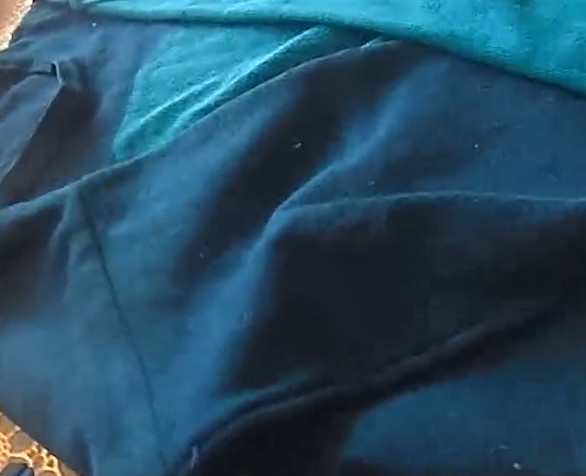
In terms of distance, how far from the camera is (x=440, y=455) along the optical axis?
150mm

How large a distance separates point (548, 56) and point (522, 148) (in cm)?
4.4

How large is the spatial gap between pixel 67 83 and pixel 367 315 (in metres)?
0.222

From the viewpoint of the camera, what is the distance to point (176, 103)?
28.9cm

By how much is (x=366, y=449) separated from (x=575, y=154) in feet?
0.387

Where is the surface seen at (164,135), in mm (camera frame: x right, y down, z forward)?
(-55, -46, 278)

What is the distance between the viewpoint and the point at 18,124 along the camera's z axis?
0.340 meters

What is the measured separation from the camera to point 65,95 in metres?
0.307

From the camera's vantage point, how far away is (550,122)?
208mm

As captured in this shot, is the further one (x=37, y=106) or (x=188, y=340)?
(x=37, y=106)

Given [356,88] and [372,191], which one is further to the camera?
[356,88]

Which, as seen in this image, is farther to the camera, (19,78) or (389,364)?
(19,78)

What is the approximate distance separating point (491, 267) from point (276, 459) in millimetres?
77

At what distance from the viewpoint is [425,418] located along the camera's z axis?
157 mm

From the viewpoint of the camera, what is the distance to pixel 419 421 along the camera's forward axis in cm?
15.7

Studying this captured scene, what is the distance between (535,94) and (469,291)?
0.089 m

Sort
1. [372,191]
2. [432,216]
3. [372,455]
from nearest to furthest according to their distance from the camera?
1. [372,455]
2. [432,216]
3. [372,191]

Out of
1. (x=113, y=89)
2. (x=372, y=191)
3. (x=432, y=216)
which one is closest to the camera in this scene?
(x=432, y=216)

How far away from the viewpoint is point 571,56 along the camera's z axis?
216mm

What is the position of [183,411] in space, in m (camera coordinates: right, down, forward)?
(-0.028, 0.045, 0.164)

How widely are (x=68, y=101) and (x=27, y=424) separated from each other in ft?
0.576

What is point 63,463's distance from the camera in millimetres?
192

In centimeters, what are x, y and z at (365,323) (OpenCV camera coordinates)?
(2.0, 2.3, 17.4)
